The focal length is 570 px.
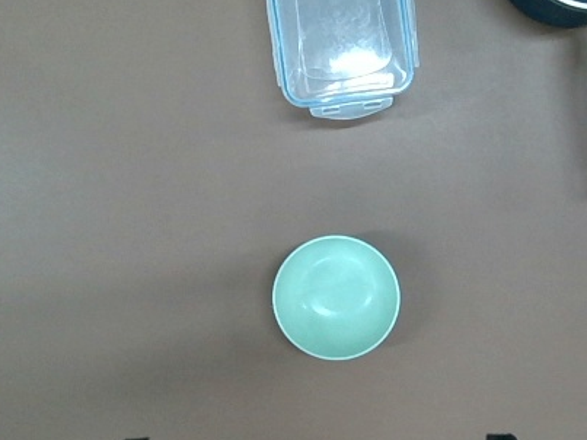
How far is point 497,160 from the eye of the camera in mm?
607

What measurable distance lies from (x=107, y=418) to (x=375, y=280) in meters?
0.360

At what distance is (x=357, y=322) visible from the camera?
2.061 feet

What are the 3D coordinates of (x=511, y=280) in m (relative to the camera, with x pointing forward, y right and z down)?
(0.615, 0.248, 0.068)

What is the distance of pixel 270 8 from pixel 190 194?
0.726 feet

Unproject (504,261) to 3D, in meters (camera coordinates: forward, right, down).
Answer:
(0.615, 0.239, 0.047)

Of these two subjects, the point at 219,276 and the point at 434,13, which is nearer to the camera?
the point at 434,13

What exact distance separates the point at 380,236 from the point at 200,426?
310mm

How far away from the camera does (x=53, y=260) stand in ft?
2.231

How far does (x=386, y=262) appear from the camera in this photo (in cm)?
61.4

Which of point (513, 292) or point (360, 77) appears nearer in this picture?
point (360, 77)

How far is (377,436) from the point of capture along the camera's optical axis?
0.648 m

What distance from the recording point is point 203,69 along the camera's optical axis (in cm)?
64.0

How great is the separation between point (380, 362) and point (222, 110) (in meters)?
0.338

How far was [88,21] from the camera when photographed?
652 mm

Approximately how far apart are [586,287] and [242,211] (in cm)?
40.0

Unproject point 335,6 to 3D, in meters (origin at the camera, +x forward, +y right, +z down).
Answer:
(0.568, 0.043, -0.213)

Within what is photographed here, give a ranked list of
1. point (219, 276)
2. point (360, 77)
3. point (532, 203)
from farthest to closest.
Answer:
1. point (219, 276)
2. point (532, 203)
3. point (360, 77)

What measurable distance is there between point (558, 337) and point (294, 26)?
0.446 metres

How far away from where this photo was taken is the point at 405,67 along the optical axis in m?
0.558

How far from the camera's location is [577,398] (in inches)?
24.19

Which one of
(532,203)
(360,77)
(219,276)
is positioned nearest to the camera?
(360,77)

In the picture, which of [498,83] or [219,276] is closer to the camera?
[498,83]
